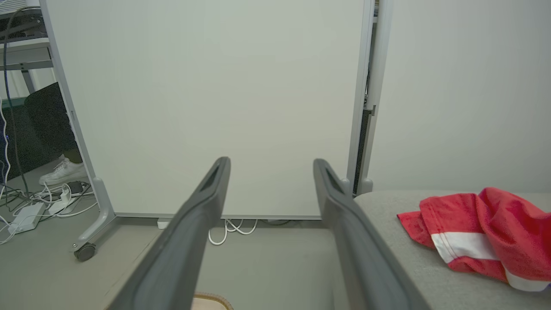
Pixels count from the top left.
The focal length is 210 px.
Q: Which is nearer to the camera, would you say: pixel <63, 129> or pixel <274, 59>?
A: pixel <274, 59>
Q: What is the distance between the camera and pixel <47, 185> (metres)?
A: 1.236m
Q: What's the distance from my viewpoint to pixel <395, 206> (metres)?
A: 0.418m
